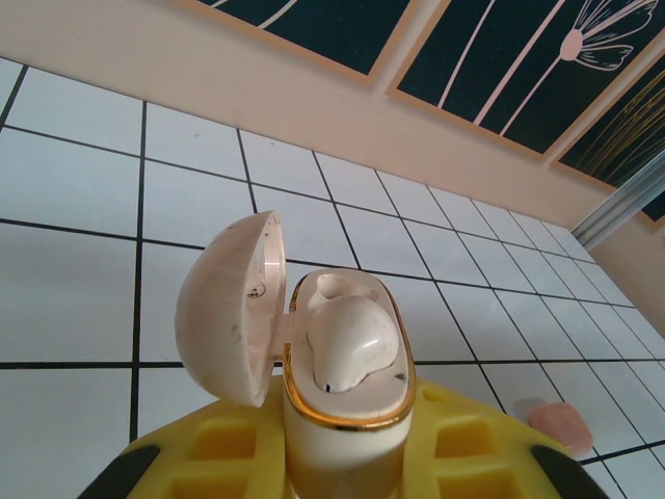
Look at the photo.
(1) If the hand sits mid-frame, which side of it, right or left, has less room to spare because of the lid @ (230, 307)?
Solution: left
(2) Nudge the lid a little leftward in the picture: are the cream earbud @ (351, 333) and the lid then further apart or closer together?
Solution: further apart
